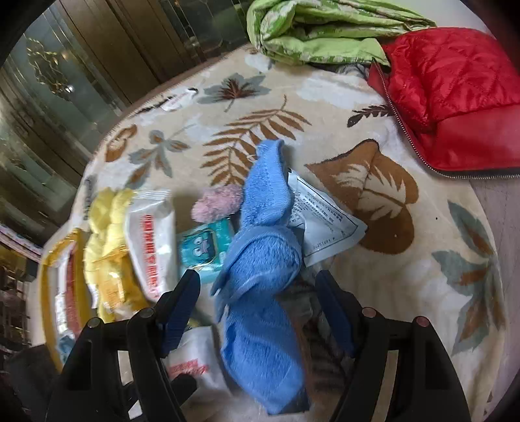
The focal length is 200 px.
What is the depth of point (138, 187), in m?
0.27
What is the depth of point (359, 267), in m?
0.15
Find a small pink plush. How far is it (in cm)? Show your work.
Pixel: (217, 202)
Opposite edges: (191, 212), (242, 193)
Size in pixels = sqrt((242 - 191)^2 + (212 - 193)^2) = 54 px
Actual size ≈ 5.0 cm
Depth = focal length * actual size / size in pixels = 200 * 5.0 / 54 = 18.5 cm
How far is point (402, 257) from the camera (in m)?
0.14
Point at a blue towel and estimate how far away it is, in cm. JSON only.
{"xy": [260, 259], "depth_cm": 12.1}
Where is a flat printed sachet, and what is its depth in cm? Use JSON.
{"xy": [321, 223], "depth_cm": 15.5}
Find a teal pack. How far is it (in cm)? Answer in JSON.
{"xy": [204, 250], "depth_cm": 17.4}
